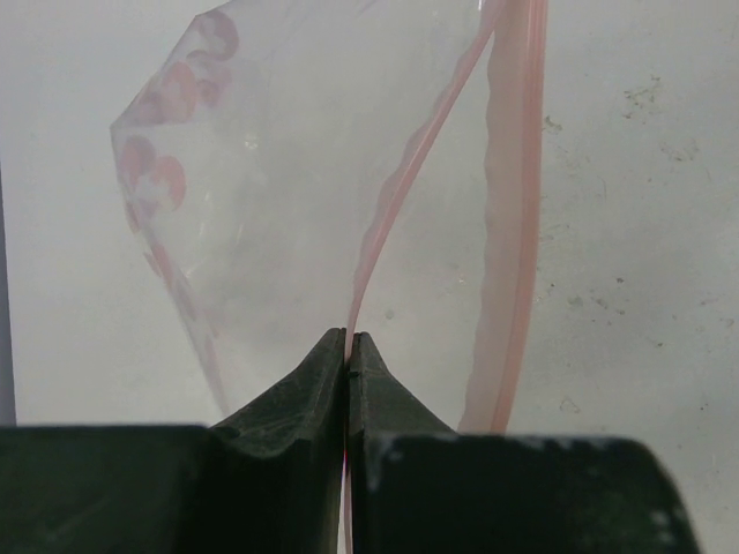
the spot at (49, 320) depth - 0.466 metres.
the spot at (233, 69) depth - 0.435 metres.
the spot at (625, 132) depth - 0.364 metres.
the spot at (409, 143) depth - 0.400 metres.
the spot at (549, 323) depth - 0.354 metres.
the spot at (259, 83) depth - 0.427 metres.
